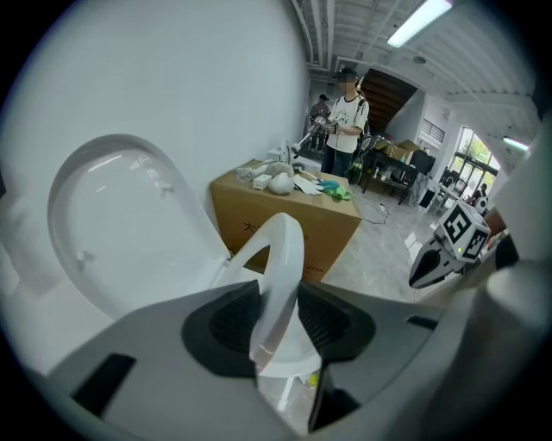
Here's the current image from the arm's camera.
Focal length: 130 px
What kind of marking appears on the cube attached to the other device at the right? Black-and-white square marker patterns.
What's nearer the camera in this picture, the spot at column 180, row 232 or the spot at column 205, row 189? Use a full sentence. Checking the spot at column 180, row 232 against the spot at column 205, row 189, the one with less depth is the spot at column 180, row 232.
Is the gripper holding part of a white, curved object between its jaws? Yes, it is.
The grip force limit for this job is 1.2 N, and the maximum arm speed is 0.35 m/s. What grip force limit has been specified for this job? 1.2 N.
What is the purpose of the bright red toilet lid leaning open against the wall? The lid that is raised near the wall is white, not bright red.
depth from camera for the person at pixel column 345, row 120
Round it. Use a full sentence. The range from the camera to the person at pixel column 345, row 120 is 102 centimeters.
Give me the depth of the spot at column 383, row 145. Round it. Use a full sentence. The spot at column 383, row 145 is at a depth of 199 centimeters.
